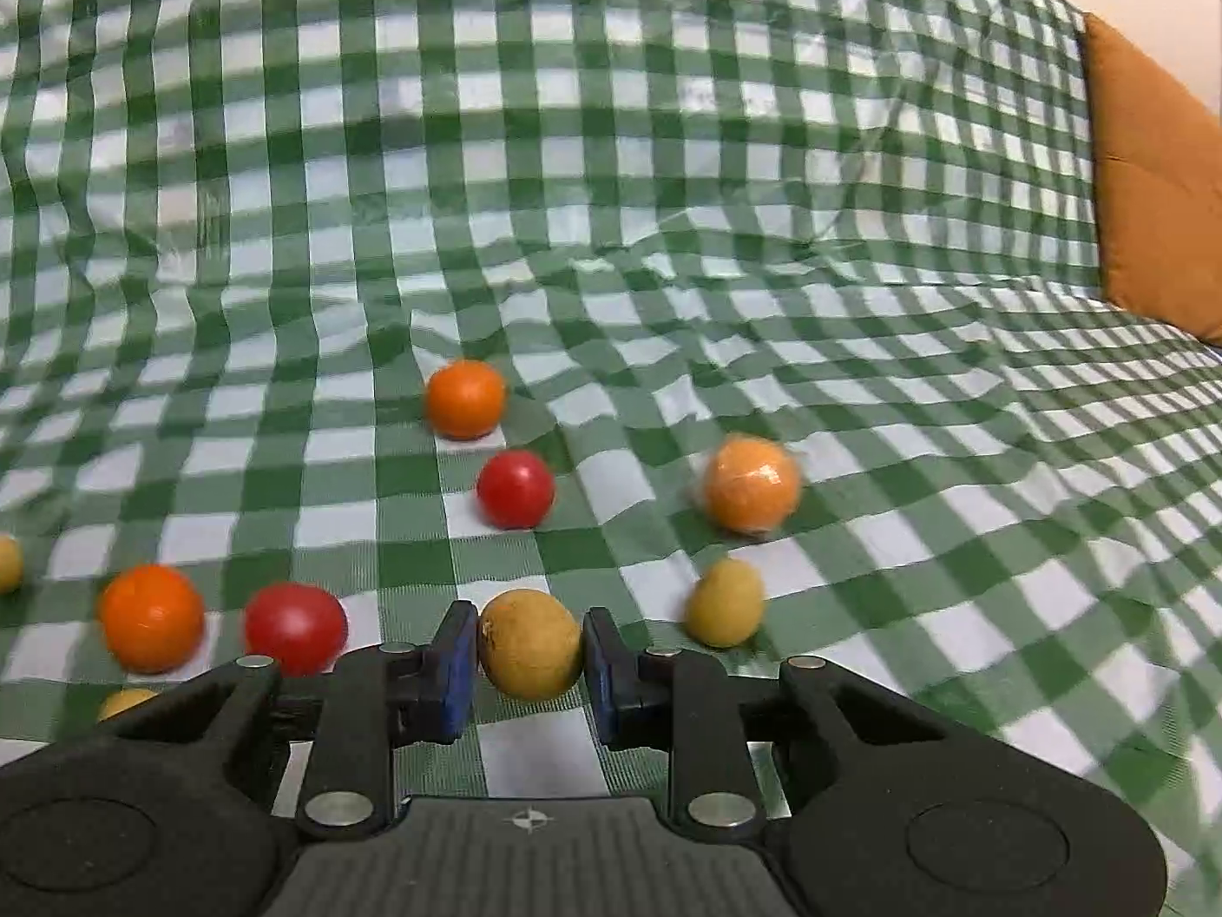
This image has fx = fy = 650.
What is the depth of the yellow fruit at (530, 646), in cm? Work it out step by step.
True size ≈ 2.4 cm
Edge pixels: (530, 589), (530, 702)
Apparent size = 702 - 589 = 113 px
Depth = focal length · true size / apparent size = 650 · 2.4 / 113 = 13.8 cm
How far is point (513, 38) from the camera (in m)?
0.421
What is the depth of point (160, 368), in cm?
35.8
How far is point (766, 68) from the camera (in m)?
0.453
